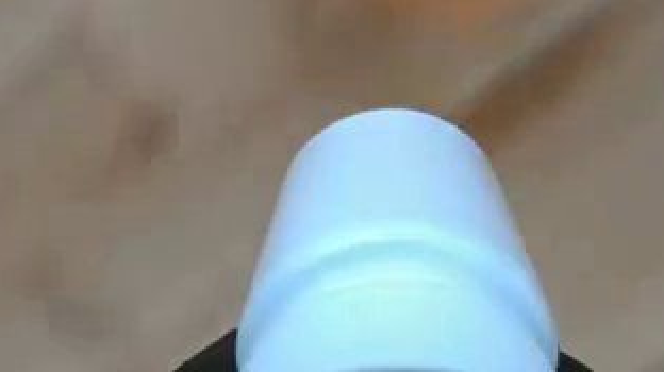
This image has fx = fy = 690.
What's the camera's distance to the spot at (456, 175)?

~102 mm

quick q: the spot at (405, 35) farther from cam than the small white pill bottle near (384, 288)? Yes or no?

yes

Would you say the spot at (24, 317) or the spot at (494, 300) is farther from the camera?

the spot at (24, 317)

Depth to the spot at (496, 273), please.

~81 mm

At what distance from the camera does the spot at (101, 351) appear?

~231 mm

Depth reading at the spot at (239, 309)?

~229 mm

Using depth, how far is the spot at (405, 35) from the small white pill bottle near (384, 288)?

~152 mm

